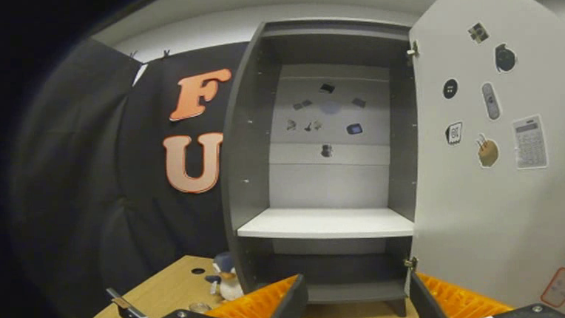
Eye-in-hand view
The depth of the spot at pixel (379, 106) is seventy-two centimetres.
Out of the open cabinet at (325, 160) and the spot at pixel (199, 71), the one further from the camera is the spot at pixel (199, 71).
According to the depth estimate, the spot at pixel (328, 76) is seventy-six centimetres from the camera.
